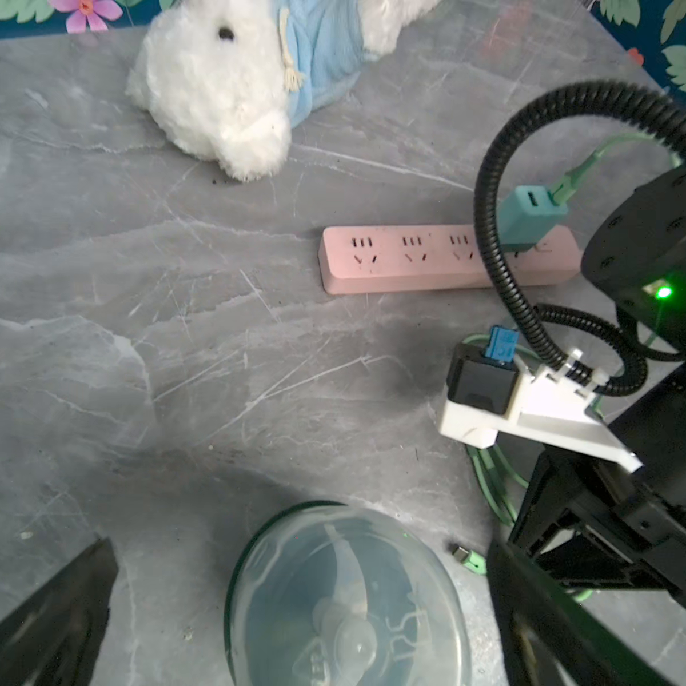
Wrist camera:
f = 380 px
Is the pink power strip still farther away than 50 cm along the line the tool tip is pointing? Reply YES or NO.
Answer:
NO
Report the horizontal and vertical correction that brings the gripper in line with the pink power strip. Give it in centimeters. Answer in a sentence.
Answer:
For the TCP to aim directly at the pink power strip, the required in-plane correction is 4.7 cm right and 1.1 cm up.
